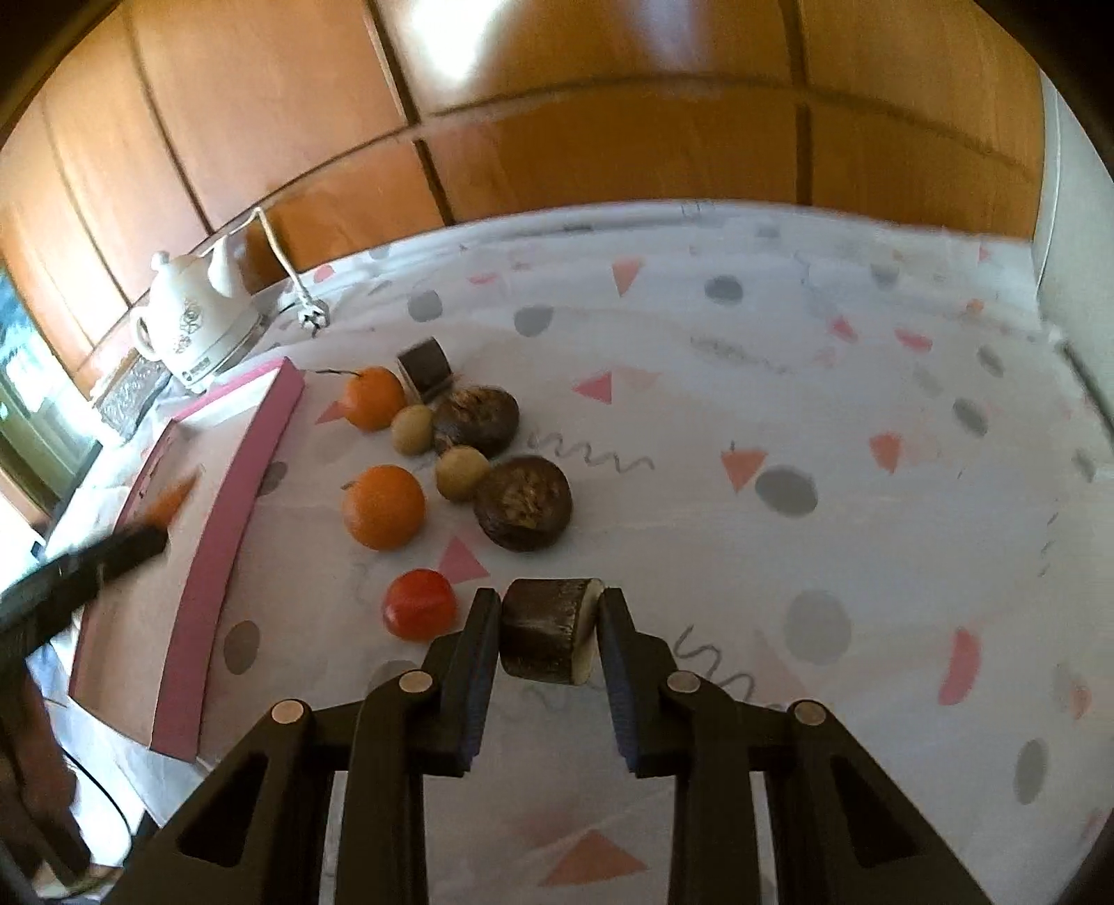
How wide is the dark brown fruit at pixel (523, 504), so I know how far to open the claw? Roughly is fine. 40 mm
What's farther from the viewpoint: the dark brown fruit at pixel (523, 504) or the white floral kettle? the white floral kettle
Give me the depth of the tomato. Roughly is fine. 152 mm
